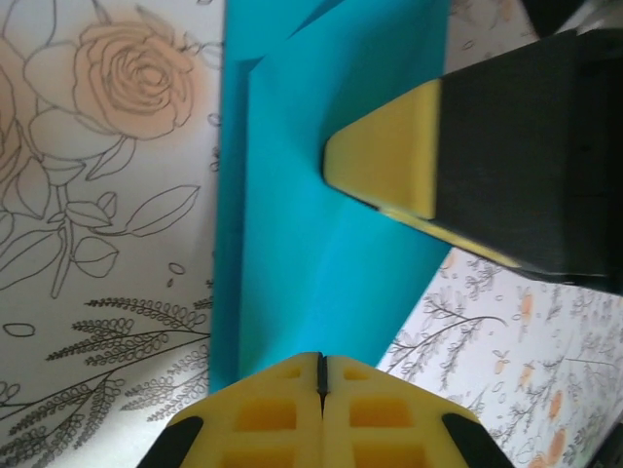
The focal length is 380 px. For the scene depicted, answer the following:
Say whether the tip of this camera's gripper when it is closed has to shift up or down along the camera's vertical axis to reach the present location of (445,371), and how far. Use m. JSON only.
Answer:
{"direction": "down", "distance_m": 0.032}

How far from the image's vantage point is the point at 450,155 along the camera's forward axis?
0.093 meters

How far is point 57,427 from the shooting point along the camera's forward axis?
8.6 centimetres

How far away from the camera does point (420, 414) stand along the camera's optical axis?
6.4 centimetres

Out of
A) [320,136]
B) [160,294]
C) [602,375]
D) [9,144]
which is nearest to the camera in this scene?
[9,144]

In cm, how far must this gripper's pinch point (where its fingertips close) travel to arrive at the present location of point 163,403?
4.4

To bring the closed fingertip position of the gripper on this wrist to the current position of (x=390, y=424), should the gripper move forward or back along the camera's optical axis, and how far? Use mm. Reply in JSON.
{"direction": "back", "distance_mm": 21}

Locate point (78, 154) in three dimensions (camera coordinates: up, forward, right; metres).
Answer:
(0.018, 0.083, -0.052)

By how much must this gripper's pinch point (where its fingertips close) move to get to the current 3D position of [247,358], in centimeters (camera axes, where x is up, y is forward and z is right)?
(-0.3, 2.0, -2.2)

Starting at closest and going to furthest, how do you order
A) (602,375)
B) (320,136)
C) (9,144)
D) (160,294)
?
1. (9,144)
2. (160,294)
3. (320,136)
4. (602,375)

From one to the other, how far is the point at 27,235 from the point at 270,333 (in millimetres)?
68

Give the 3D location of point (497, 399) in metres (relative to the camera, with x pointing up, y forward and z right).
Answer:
(-0.096, 0.218, 0.106)

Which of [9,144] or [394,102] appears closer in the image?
[9,144]

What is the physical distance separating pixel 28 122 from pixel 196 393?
3.05 inches

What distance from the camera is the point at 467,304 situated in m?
0.188

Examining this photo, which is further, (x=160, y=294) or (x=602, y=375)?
(x=602, y=375)

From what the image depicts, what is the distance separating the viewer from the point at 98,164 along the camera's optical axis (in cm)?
8.6

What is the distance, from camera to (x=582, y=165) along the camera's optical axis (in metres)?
0.094

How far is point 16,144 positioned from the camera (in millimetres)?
76

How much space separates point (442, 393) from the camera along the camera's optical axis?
18.2 centimetres

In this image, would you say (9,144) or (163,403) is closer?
(9,144)

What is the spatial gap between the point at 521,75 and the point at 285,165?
0.214 ft

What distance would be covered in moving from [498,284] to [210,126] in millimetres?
173

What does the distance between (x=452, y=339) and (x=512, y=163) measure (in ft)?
0.378

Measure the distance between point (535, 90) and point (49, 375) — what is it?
0.429 ft

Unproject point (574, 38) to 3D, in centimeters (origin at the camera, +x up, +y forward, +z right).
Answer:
(4.6, 8.9, 6.2)

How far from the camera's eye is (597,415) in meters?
0.344
